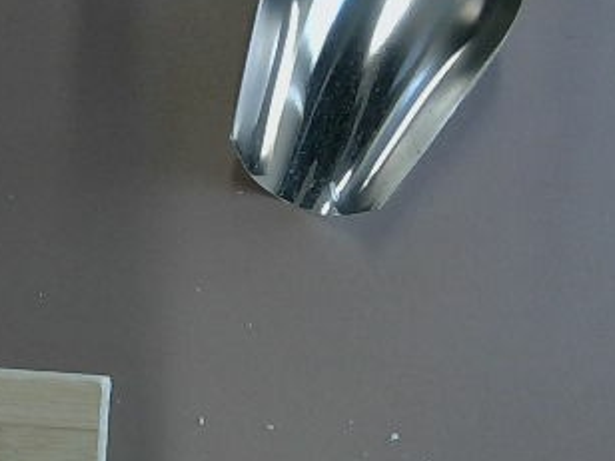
the point at (246, 58) depth: 392 millimeters.
the point at (458, 188) depth: 396 millimeters.
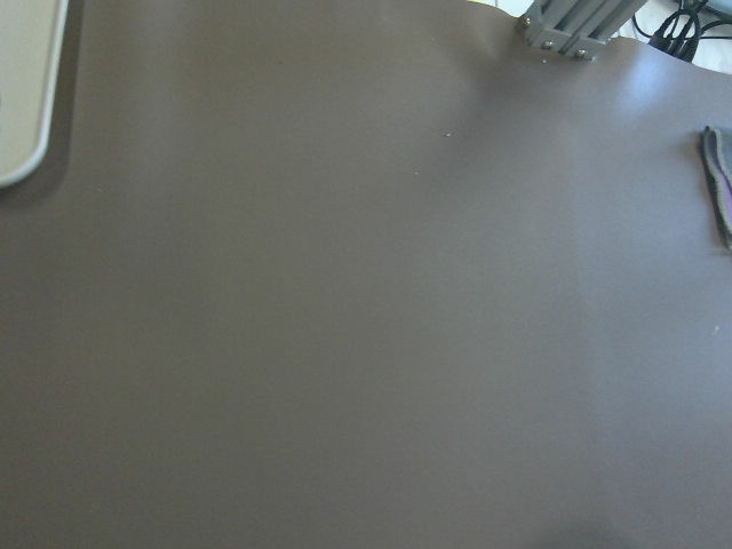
the point at (22, 395) depth: 283 millimeters.
the point at (318, 151) depth: 371 millimeters.
